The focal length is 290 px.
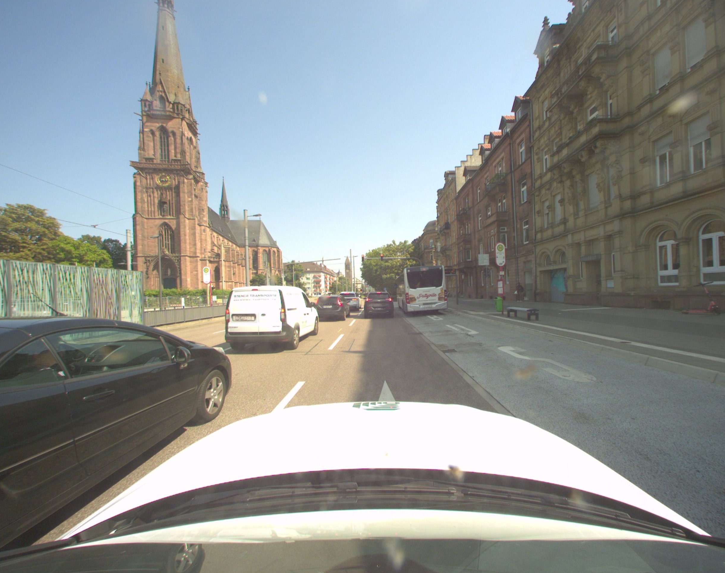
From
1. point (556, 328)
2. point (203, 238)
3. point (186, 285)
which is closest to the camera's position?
point (556, 328)

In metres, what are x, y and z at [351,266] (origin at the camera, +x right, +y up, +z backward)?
(-2.04, 3.71, -56.44)

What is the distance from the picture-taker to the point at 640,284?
14125 millimetres

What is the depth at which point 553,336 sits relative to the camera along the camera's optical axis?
24.9 feet

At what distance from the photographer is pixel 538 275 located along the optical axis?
23393 mm

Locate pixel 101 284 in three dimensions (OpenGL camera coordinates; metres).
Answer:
(-10.47, 0.06, -12.06)

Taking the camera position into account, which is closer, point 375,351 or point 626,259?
point 375,351

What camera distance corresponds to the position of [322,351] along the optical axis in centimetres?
767

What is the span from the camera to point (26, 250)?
51.3 meters

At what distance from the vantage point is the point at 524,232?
25730 mm

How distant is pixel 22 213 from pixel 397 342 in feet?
246

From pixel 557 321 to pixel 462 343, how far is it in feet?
17.3

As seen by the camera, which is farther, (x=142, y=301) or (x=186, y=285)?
(x=186, y=285)

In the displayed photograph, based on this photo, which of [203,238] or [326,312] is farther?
[203,238]

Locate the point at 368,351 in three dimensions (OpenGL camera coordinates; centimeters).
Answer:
(15, -171, -764)

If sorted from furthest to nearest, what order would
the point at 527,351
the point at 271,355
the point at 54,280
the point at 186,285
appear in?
1. the point at 186,285
2. the point at 54,280
3. the point at 271,355
4. the point at 527,351

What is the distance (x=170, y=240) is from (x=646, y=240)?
8262cm

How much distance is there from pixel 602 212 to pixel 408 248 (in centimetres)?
6238

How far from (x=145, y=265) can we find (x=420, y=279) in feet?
241

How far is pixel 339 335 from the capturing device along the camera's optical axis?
10.7 m

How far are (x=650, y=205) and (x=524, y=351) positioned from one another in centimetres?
1304

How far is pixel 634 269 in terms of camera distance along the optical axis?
14264 millimetres

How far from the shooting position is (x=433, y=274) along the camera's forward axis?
17.4 metres
